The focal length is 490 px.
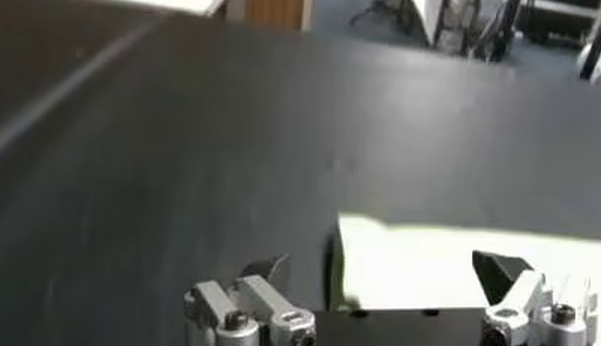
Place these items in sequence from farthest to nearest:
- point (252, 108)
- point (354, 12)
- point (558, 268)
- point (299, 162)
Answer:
point (354, 12) > point (252, 108) > point (299, 162) > point (558, 268)

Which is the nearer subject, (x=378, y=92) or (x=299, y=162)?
(x=299, y=162)

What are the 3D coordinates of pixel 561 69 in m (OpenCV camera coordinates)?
(1.758, -0.695, 3.097)

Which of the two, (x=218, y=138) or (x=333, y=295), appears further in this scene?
(x=218, y=138)

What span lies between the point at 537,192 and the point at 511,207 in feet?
0.119

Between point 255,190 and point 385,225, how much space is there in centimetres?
8.8

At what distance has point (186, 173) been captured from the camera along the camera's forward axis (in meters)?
0.339

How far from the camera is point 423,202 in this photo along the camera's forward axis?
0.338 metres

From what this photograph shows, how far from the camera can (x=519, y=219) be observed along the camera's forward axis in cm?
33.5

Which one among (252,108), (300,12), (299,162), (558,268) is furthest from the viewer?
(300,12)

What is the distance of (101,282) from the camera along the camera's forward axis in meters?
0.258

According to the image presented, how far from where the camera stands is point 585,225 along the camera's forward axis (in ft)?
1.102

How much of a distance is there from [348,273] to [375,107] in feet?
0.721

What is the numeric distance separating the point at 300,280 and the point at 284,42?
0.354 metres

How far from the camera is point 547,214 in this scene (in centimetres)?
34.1

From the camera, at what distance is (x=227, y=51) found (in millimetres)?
517

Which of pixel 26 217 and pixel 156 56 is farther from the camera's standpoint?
pixel 156 56

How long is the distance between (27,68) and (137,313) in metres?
0.285

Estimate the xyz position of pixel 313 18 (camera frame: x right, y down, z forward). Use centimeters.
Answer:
(9.3, -103.7, 327.9)

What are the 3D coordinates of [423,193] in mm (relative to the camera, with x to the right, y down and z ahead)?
(89, 15, 348)

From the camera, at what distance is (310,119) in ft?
1.374

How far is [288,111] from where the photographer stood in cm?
42.5

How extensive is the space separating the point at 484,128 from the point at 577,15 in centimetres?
386.1
